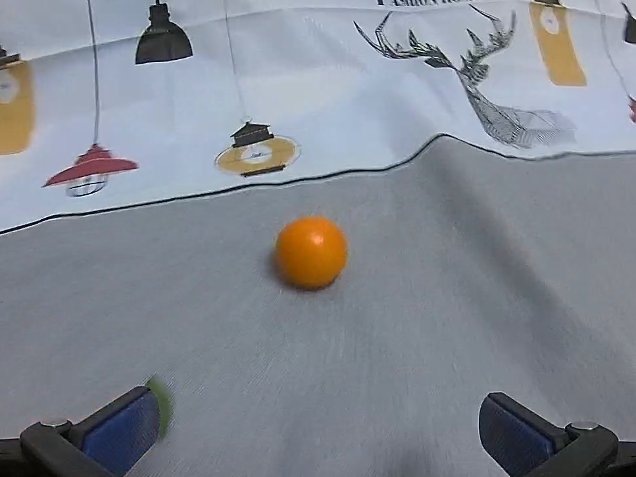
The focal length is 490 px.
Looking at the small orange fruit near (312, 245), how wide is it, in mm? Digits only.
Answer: 38
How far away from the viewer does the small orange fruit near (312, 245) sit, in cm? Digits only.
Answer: 26.0
